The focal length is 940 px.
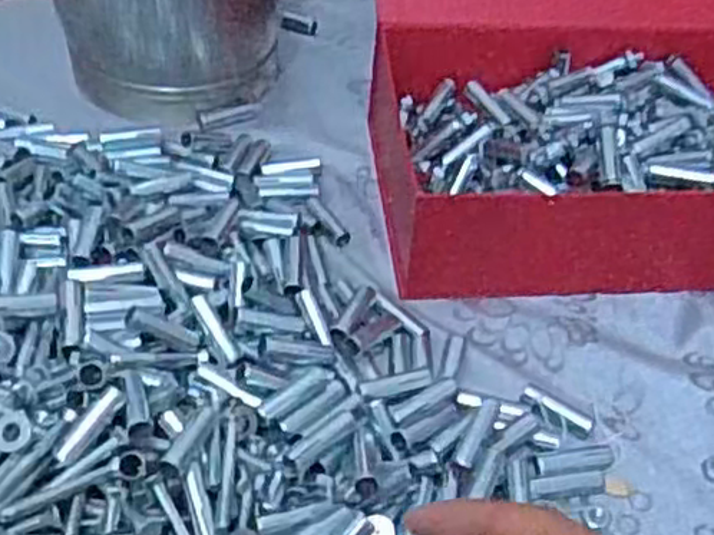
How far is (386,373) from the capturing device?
0.490 m

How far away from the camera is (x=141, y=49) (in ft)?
2.094

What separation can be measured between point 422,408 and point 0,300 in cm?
21.2

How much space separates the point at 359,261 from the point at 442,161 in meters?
0.091

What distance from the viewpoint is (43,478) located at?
397mm

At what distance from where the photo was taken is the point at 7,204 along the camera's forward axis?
1.759 feet

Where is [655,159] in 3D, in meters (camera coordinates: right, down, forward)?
(0.180, -0.064, 0.563)

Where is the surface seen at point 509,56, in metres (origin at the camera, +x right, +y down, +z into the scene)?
(0.105, -0.144, 0.644)

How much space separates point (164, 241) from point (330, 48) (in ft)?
0.950

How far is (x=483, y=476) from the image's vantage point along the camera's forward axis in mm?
433

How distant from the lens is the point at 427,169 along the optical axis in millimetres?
602

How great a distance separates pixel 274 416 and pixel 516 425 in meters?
0.119

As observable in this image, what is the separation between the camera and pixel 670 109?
0.591 m

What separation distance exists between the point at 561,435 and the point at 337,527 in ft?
0.417

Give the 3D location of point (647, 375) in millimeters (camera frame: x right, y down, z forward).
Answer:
(159, 59, 511)

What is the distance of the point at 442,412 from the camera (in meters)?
0.465

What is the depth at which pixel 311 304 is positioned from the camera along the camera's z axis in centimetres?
50.7

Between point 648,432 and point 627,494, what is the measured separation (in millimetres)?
43
